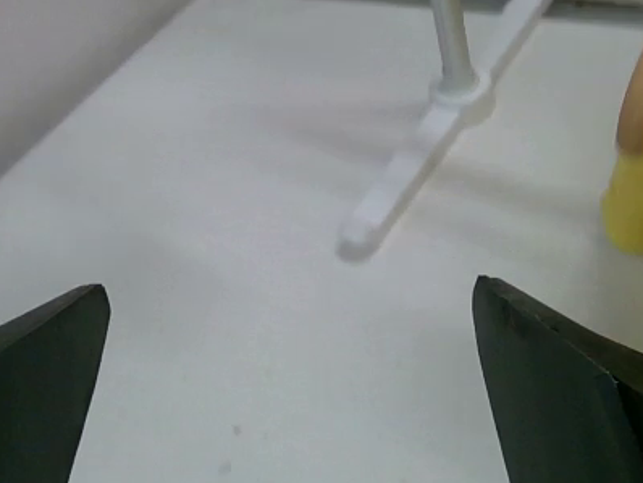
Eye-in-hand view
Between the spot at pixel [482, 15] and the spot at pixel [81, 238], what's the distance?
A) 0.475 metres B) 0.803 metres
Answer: A)
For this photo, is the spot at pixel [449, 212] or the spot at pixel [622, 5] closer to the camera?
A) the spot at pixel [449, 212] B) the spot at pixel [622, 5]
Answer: A)
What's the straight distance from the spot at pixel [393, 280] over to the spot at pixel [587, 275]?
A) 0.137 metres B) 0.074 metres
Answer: A)
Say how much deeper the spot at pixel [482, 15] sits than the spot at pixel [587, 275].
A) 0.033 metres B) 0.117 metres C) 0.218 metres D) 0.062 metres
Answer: C)
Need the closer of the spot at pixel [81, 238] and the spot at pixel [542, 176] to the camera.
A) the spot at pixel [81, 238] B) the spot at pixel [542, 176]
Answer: B)
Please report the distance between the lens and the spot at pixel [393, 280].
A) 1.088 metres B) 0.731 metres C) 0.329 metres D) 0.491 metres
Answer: D)
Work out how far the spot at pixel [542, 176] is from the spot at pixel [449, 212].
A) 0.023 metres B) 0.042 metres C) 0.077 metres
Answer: C)
